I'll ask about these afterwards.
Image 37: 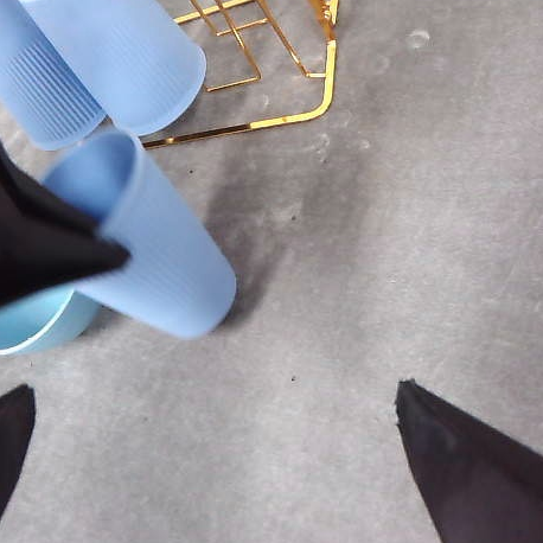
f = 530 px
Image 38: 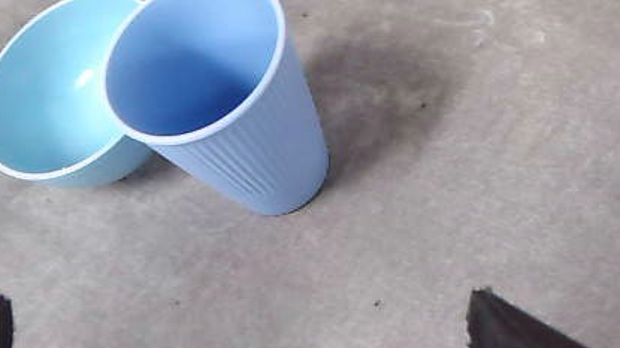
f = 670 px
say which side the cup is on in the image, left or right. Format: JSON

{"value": "left"}

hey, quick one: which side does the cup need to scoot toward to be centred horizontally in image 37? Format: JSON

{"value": "right"}

